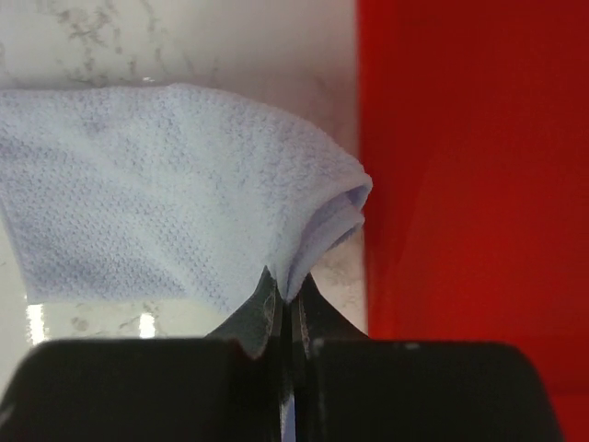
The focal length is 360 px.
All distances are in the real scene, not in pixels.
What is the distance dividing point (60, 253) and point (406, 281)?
0.744 feet

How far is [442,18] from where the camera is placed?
0.183m

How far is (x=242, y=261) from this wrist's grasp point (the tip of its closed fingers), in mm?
46

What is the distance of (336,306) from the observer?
0.260 meters

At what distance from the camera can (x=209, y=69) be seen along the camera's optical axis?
0.198 m

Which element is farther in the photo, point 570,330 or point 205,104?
point 570,330

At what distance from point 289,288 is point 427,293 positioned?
6.73 inches

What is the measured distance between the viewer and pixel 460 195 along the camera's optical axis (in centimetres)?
22.1

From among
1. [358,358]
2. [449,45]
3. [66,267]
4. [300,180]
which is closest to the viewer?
[358,358]

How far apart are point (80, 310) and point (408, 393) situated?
0.297 metres

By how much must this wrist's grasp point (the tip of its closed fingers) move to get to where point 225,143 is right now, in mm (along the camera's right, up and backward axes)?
(-29, 57, -16)

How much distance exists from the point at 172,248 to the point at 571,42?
24.1 cm

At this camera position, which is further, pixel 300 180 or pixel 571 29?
pixel 571 29

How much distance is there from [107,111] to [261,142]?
0.327ft

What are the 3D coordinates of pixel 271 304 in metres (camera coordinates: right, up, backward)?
(-0.006, -0.023, -0.099)

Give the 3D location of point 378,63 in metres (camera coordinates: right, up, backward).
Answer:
(0.047, 0.086, -0.194)

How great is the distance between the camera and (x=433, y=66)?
193 millimetres

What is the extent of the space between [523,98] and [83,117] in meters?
0.241

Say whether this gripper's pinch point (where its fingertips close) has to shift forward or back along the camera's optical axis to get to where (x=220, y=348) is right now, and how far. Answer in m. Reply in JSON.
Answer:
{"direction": "back", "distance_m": 0.114}

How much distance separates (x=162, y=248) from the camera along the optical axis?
0.704 feet

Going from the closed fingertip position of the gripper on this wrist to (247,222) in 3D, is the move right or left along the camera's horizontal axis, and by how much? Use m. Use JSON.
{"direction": "left", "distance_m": 0.020}

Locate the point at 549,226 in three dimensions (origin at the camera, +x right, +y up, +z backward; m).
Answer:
(0.162, -0.003, -0.225)

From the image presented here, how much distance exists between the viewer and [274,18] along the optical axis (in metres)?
0.187

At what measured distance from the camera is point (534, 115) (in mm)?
199

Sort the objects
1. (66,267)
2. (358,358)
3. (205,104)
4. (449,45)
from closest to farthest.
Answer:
(358,358), (205,104), (449,45), (66,267)

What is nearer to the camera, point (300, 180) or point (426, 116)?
point (300, 180)

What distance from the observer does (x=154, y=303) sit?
0.264 metres
